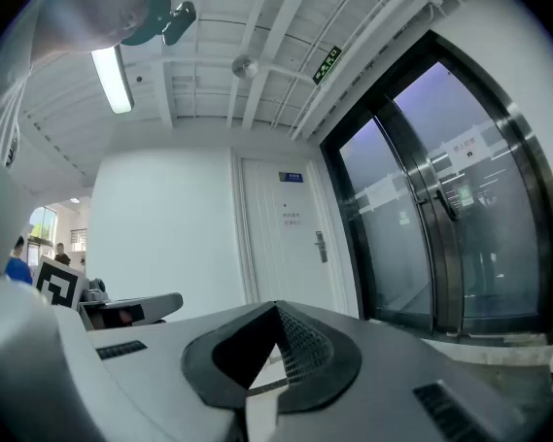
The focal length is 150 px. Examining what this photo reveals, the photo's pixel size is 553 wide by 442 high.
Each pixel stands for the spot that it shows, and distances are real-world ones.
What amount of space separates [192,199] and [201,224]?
0.781 ft

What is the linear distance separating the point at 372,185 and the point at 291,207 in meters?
0.909

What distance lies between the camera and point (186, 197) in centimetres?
112.4

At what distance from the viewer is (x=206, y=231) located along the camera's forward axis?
1110 millimetres

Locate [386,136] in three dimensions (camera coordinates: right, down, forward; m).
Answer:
(1.053, -0.833, 1.127)

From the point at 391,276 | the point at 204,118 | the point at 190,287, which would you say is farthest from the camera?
the point at 204,118

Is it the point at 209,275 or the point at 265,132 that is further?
the point at 265,132

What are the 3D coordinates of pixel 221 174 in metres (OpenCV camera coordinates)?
(-0.512, -0.438, 1.294)

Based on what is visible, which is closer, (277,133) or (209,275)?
(209,275)

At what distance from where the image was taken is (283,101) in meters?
1.417

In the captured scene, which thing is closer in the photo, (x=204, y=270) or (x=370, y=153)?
(x=204, y=270)

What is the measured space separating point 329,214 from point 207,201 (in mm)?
1245

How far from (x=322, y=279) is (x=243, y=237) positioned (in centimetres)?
88.1

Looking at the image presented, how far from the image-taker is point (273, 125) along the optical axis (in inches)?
66.25

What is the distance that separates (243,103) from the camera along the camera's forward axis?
136.6 cm

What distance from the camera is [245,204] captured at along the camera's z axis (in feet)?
4.304

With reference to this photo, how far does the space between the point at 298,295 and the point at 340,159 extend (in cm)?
167.4

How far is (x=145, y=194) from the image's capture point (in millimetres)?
999

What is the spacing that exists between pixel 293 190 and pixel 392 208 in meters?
1.012

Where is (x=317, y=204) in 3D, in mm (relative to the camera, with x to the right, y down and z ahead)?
(457, -188, 1614)

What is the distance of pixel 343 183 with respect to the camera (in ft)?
5.701

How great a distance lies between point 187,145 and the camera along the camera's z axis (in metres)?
1.259

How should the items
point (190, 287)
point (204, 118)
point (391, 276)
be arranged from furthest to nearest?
point (204, 118) > point (391, 276) > point (190, 287)
